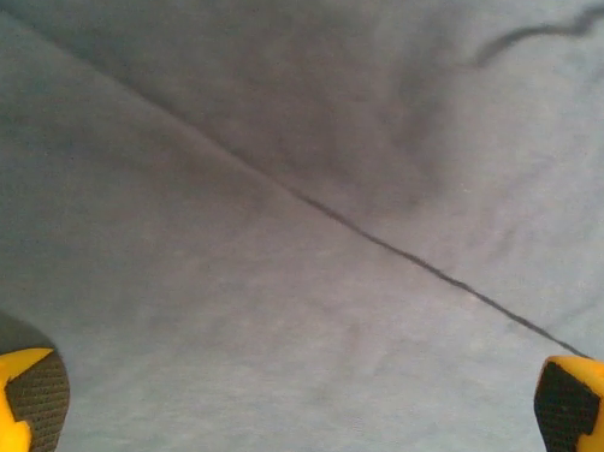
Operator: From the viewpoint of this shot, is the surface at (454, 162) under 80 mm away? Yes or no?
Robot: No
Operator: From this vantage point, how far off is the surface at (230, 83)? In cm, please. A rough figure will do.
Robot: Looks like 10 cm.
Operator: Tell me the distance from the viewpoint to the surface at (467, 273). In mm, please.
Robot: Close to 149 mm.
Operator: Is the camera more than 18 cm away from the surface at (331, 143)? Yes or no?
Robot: No
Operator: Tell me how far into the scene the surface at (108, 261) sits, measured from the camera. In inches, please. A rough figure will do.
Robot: I'd say 4 in.
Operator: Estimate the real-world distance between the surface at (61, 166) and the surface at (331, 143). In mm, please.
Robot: Looks like 60 mm.
